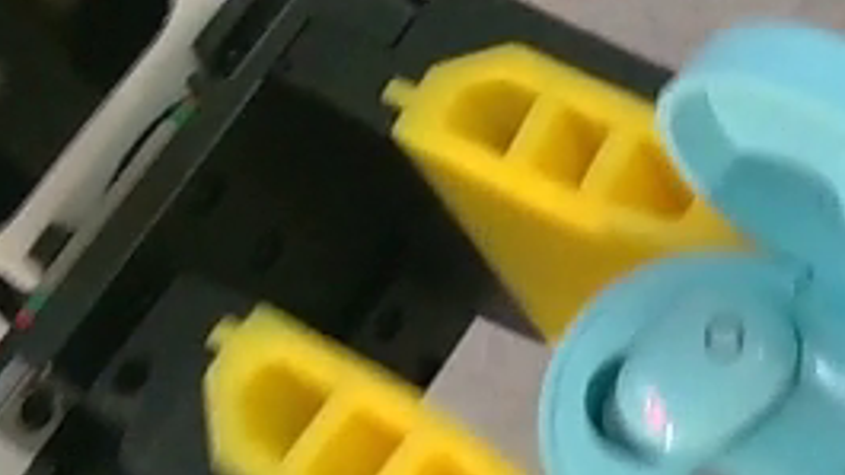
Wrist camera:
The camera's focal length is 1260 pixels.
Given a 0.04 meters finger opening, is the earbud narrow enough?
a) No
b) Yes
=> b) Yes
To place the earbud at the horizontal centre of the image, should we move it left or right?
a) right
b) left
=> b) left
